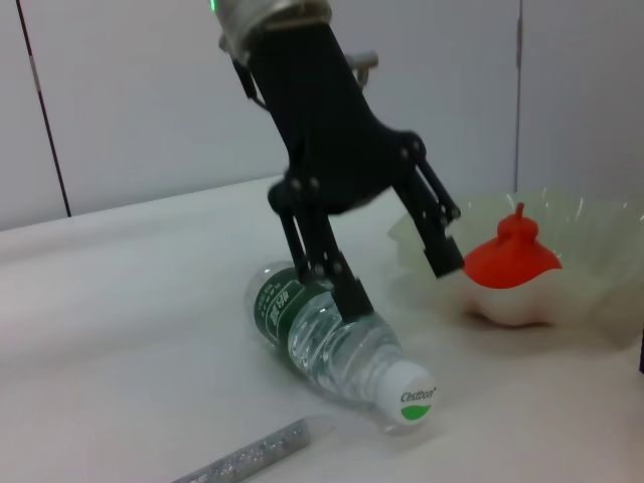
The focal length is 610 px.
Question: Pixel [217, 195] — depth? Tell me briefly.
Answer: 88.1 centimetres from the camera.

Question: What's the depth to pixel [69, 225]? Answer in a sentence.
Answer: It's 79.5 centimetres away.

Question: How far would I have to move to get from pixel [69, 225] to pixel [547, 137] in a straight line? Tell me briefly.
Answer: About 58.9 centimetres.

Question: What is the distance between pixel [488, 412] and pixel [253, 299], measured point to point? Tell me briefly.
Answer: About 18.0 centimetres, straight-line.

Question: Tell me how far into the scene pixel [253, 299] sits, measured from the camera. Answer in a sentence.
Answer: It's about 44.4 centimetres away.

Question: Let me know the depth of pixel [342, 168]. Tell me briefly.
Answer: Roughly 31.3 centimetres from the viewpoint.

